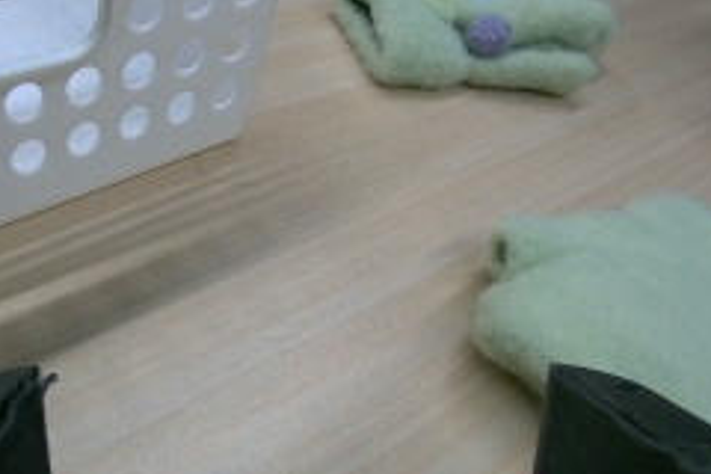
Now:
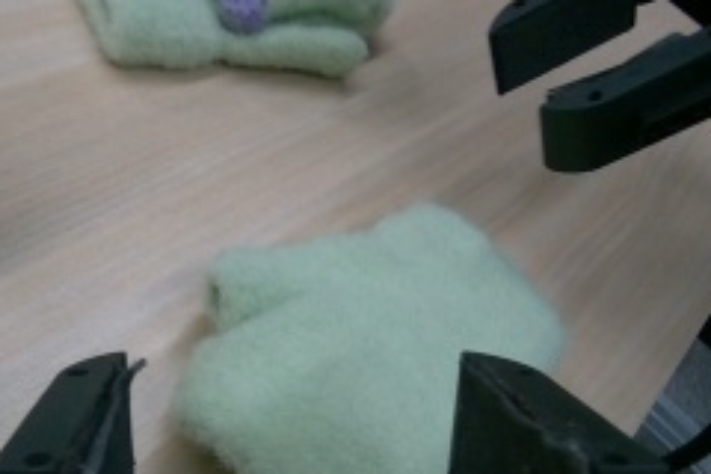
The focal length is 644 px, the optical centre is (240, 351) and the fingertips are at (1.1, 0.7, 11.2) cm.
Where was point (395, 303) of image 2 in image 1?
[658, 262]
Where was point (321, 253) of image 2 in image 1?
[583, 223]
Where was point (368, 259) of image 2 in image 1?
[627, 229]
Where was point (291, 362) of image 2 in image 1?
[581, 295]
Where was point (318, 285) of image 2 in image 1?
[588, 245]
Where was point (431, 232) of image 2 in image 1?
[677, 213]
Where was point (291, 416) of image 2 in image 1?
[588, 333]
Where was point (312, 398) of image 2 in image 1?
[603, 322]
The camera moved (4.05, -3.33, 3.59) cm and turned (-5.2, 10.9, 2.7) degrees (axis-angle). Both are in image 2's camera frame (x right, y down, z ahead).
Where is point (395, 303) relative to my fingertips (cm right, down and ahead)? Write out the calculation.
Match in image 1: (658, 262)
Lens distortion: small
Corrected for the turn = (658, 262) rotated by (5.2, -10.9, -2.7) degrees = (501, 197)
Disparity in x = 501 - 395 = 106 px
Pixels from centre = 501 - 240 = 261 px
Depth = (focal length × move right - pixels from centre × move ahead) / disparity = (644 × 4.05 - 261 × 3.59) / 106 = (2608.2 - 936.99) / 106 = 1671.21 / 106 = 15.8 cm
Right of the camera = (x - centre x) × depth / focal length = (395 - 240) × 15.8 / 644 = 3.8 cm
Down from the camera = (y - centre y) × depth / focal length = (303 - 351) × 15.8 / 644 = -1.2 cm
From the fingertips = (right, down, depth) - fingertips = (3.8, -1.2, 15.8) - (1.1, 0.7, 11.2) = (2.7, -1.9, 4.6) cm
Between the fingers? no
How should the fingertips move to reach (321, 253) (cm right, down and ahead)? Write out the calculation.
Match in image 1: (583, 223)
Lens distortion: small
Corrected for the turn = (583, 223) rotated by (5.2, -10.9, -2.7) degrees = (437, 161)
Disparity in x = 437 - 321 = 116 px
Pixels from centre = 437 - 240 = 197 px
Depth = (focal length × move right - pixels from centre × move ahead) / disparity = (644 × 4.05 - 197 × 3.59) / 116 = (2608.2 - 707.23) / 116 = 1900.97 / 116 = 16.4 cm
Right of the camera = (x - centre x) × depth / focal length = (321 - 240) × 16.4 / 644 = 2.1 cm
Down from the camera = (y - centre y) × depth / focal length = (253 - 351) × 16.4 / 644 = -2.5 cm
From the fingertips = (right, down, depth) - fingertips = (2.1, -2.5, 16.4) - (1.1, 0.7, 11.2) = (1.0, -3.2, 5.2) cm
Between the fingers? no
